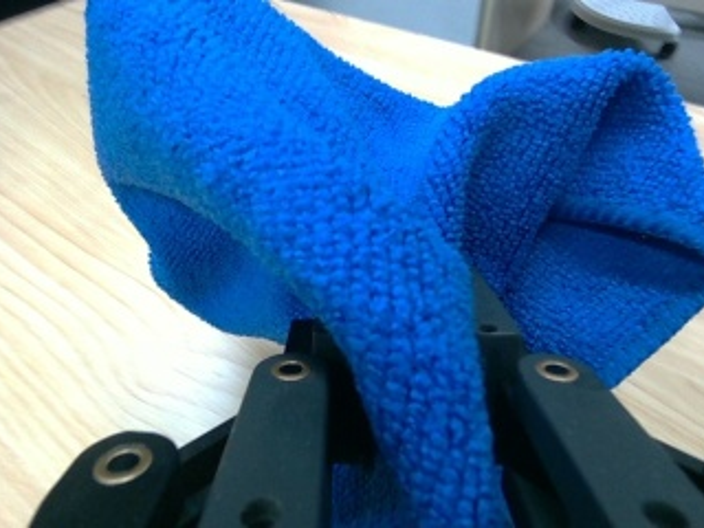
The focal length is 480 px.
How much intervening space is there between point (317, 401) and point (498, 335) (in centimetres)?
3.0

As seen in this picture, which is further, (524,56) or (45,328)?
(524,56)

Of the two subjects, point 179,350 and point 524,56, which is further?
point 524,56

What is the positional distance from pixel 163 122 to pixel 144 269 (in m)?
0.190

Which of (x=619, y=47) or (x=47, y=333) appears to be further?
(x=619, y=47)

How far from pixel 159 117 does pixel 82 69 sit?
16.11 inches

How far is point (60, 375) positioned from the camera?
0.210m

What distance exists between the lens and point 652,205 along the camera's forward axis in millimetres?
101

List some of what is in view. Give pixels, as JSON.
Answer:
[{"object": "blue cloth", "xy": [405, 221]}]

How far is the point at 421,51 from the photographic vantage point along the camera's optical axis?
0.410 metres

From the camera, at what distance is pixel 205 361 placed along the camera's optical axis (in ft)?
0.698

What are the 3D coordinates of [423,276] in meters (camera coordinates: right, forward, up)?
(0.010, 0.069, -0.002)

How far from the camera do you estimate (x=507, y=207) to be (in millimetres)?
104

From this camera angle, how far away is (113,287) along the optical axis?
0.244 m

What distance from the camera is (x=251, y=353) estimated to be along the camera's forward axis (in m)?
0.215

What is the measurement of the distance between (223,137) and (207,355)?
0.158 meters

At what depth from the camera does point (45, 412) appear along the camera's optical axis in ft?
0.653

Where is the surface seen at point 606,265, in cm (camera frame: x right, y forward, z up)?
(6.0, 11.2, 0.0)
